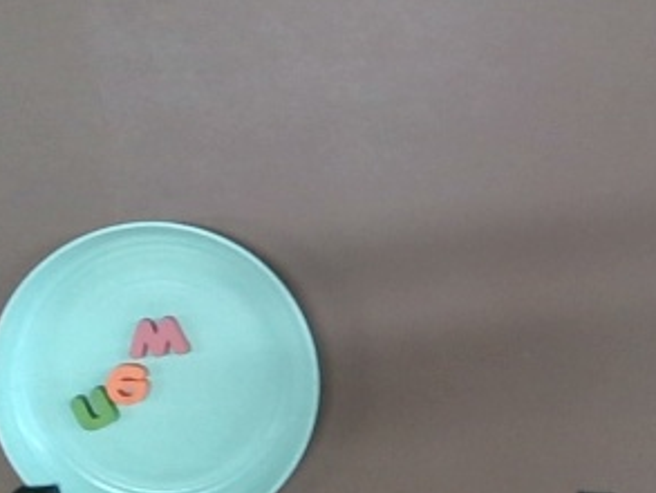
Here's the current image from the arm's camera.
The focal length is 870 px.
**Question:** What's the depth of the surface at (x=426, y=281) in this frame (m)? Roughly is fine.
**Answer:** Around 0.54 m

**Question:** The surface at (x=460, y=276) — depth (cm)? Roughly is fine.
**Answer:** Around 54 cm

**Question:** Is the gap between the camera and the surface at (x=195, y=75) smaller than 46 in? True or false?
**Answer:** True

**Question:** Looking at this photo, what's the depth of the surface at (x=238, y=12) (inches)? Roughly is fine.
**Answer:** Around 21 in

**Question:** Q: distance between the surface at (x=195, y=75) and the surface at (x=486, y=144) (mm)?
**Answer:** Around 184 mm

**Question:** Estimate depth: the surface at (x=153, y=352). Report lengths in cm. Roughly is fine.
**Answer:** Around 55 cm

